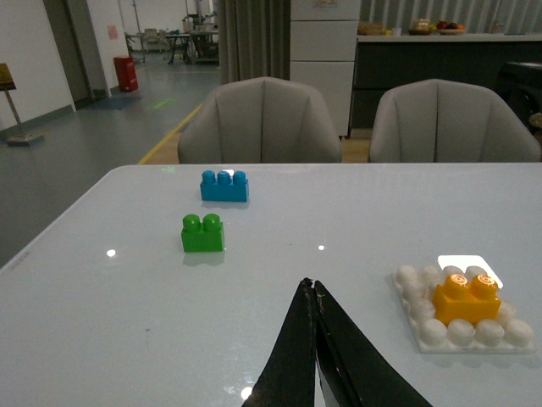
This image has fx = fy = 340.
Of the spot at pixel (x=445, y=83) and the spot at pixel (x=285, y=222), the one sitting further away is the spot at pixel (x=445, y=83).
The distance from the spot at pixel (x=296, y=296) to the spot at pixel (x=435, y=142) is 110.4 cm.
The estimated depth of the spot at pixel (x=420, y=316) from the camera is 40.3 cm.
The z-distance from the camera to the spot at pixel (x=435, y=142) is 104.5 cm.
The scene depth at the spot at pixel (x=296, y=296) is 9.1 cm.
Comparing the spot at pixel (x=227, y=198) with the spot at pixel (x=212, y=102), the nearer to the camera is the spot at pixel (x=227, y=198).
